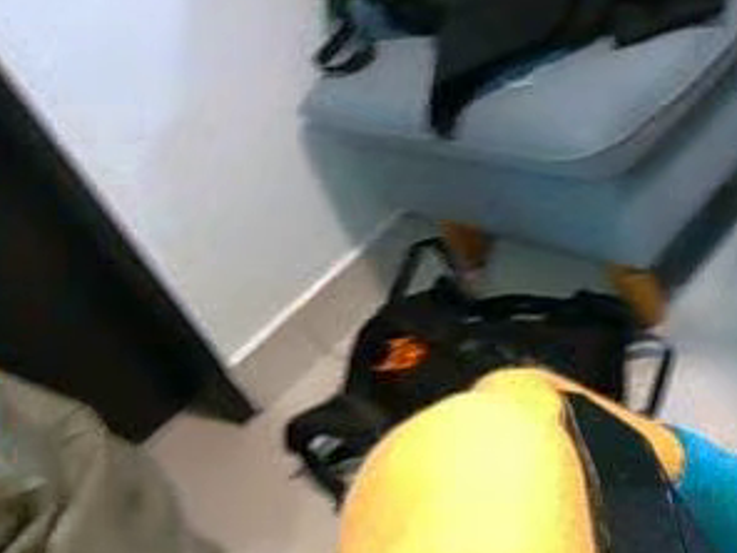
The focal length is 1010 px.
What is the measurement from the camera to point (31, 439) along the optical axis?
3.456ft

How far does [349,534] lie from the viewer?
8.2cm

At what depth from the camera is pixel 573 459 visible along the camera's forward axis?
0.083 meters

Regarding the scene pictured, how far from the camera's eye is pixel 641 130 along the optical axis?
3.359 feet
